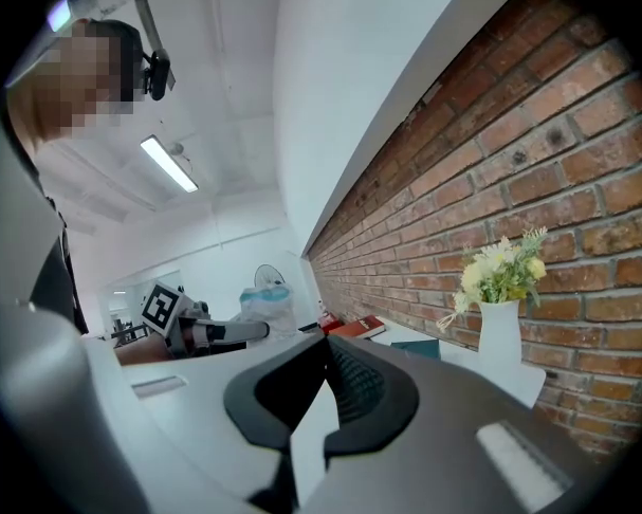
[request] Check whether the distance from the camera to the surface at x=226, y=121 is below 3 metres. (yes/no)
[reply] yes
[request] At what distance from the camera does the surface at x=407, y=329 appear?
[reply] about 61.0 centimetres
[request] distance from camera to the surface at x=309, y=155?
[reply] about 82.4 centimetres
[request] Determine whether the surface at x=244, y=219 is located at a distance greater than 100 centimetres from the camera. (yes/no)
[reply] yes
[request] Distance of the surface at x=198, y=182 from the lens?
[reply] about 231.5 centimetres
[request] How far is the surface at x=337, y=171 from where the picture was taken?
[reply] about 56.7 centimetres
